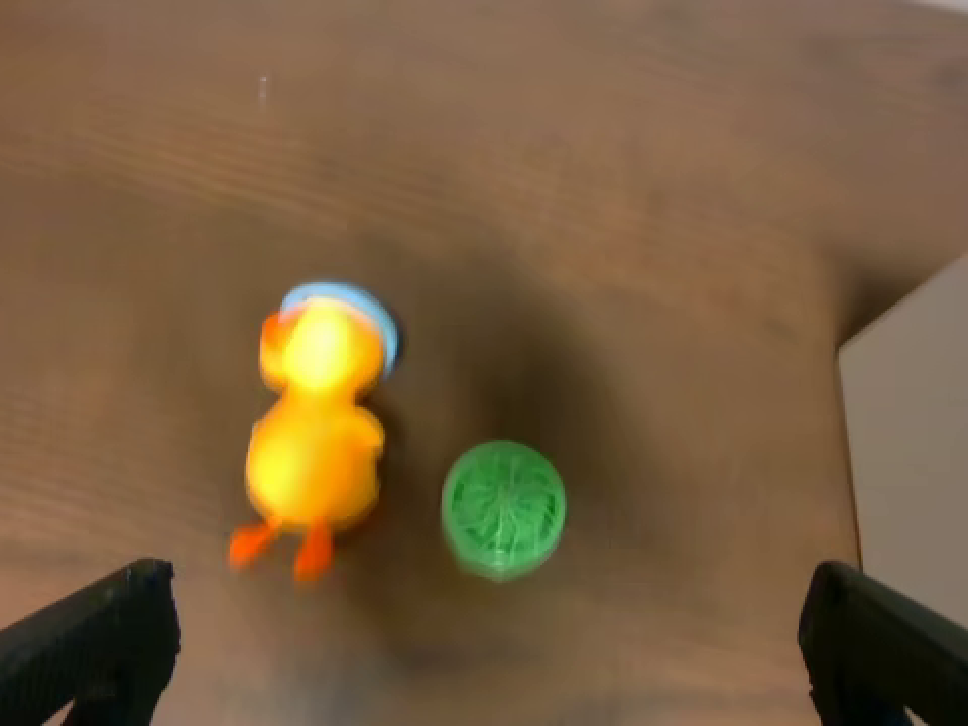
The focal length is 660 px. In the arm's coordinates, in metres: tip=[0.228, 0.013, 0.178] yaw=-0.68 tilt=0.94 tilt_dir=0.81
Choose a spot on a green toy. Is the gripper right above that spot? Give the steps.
Green toy: at (505, 493)
Spot straight below the gripper: (421, 662)
Offset right in the image ≈ 0.029 m
Offset up in the image ≈ 0.064 m
Image right, in the arm's axes = (cos(yaw), sin(yaw)) = (cos(-0.68), sin(-0.68)) = (0.778, -0.629)
Image up, in the arm's axes = (-sin(yaw), cos(yaw)) = (0.629, 0.778)
Move = offset right × image right + offset up × image up = 0.029 × (0.778, -0.629) + 0.064 × (0.629, 0.778) = (0.063, 0.032) m
Target = tip + move = (0.228, 0.013) + (0.063, 0.032) = (0.291, 0.045) m
Length of the move = √(0.063² + 0.032²) = 0.071 m
Lined up (within 0.02 m)? 0.071 ≥ 0.02, so no
